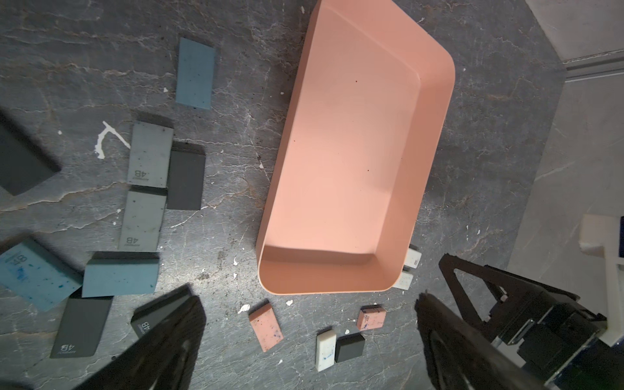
> Is the black eraser located at [81, 329] to the gripper's left or to its right?
left
> In the direction the gripper is pointing, how far off is the black eraser located at [81, 329]? (in millimeters) Number only.
37
